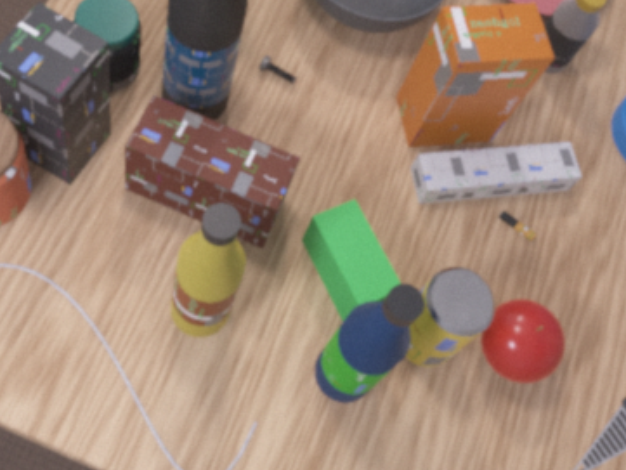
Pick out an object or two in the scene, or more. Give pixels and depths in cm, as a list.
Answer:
- can (449,316): 84.7 cm
- box (495,172): 101.1 cm
- bottle (573,25): 103.7 cm

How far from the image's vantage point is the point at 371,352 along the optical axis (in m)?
0.784

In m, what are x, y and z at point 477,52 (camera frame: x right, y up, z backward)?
(0.162, 0.178, -0.887)

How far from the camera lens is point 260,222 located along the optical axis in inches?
35.90

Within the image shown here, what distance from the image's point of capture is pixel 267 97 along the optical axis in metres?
1.037

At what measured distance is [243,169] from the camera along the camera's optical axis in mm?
883

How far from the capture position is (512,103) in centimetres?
98.2

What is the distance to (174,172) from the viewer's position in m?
0.883

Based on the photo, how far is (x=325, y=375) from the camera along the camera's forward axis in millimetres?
892

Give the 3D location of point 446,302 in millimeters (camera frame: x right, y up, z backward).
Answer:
(122, -61, -851)

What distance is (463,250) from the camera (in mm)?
1011
